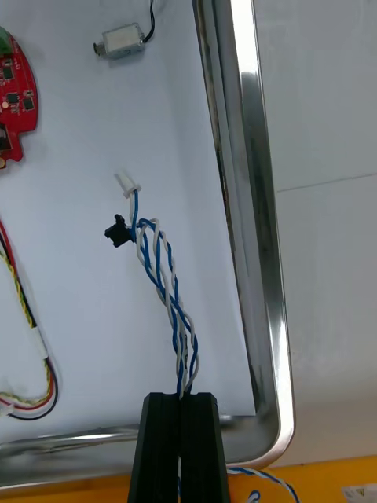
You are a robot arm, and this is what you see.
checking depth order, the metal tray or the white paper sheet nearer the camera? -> The metal tray.
